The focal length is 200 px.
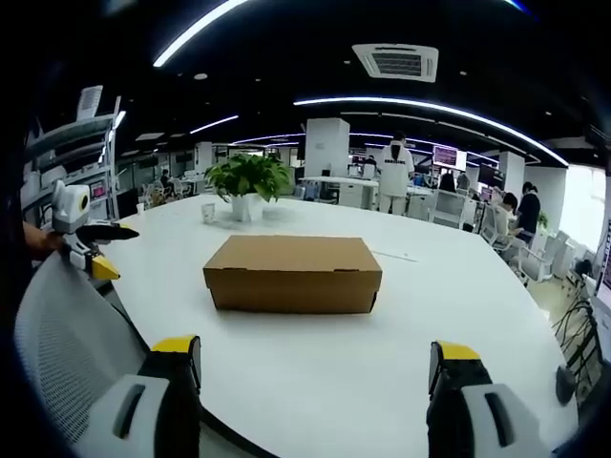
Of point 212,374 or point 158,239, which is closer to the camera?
point 212,374

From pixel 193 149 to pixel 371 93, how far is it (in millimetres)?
5884

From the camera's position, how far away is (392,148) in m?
2.494

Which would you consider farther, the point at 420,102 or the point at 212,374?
the point at 420,102

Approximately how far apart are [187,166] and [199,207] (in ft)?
20.546

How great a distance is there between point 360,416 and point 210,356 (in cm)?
21.8

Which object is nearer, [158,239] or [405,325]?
[405,325]

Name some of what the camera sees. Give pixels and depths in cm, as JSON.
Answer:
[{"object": "brown cardboard shoe box", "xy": [293, 274], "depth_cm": 30.6}, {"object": "small white cup", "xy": [208, 211], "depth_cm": 82.4}, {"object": "potted green plant", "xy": [245, 183], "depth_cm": 70.6}, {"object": "round white table", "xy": [382, 363], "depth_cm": 24.0}]

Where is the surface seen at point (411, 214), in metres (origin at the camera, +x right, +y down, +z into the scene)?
(1.545, -0.520, 2.894)

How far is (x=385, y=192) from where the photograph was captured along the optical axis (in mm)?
2784

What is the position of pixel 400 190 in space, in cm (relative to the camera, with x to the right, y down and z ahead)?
(125.5, -82.6, 266.1)

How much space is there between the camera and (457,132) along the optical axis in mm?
4190

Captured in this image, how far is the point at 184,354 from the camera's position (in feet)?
0.237

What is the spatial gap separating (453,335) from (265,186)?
2.631 ft

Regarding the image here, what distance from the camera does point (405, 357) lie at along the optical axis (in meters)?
0.245

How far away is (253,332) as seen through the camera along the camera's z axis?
291mm

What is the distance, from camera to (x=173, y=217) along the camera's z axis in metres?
0.970

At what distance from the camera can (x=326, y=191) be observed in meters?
4.512
